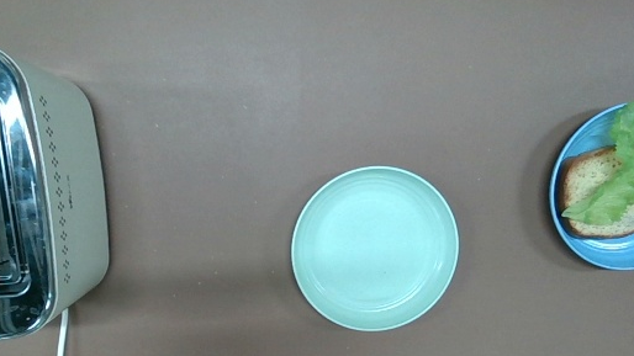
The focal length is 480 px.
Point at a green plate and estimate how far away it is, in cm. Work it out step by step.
Pixel: (374, 246)
Endpoints: (291, 248), (458, 248)
Size in pixels = 458 - 291 = 167 px
True size ≈ 19.9 cm
Depth = focal length × true size / size in pixels = 480 × 19.9 / 167 = 57.2 cm
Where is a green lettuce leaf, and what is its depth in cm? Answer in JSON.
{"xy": [629, 187], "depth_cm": 54.2}
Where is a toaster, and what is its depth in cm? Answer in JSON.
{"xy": [6, 129], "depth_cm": 38.2}
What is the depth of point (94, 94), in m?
0.55
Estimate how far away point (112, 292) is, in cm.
59.1
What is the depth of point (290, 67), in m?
0.55
